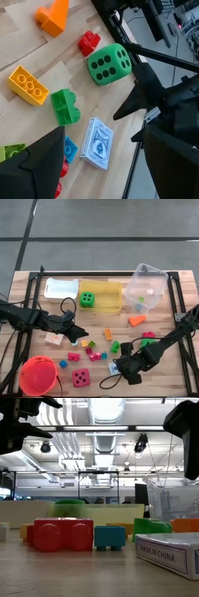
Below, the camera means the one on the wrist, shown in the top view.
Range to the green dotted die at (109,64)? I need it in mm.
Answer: 404 mm
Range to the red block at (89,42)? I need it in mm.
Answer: 430 mm
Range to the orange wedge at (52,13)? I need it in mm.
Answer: 349 mm
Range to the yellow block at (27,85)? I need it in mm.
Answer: 285 mm
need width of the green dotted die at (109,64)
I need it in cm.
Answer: 10.5 cm
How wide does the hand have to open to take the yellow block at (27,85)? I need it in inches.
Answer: 1.5 in
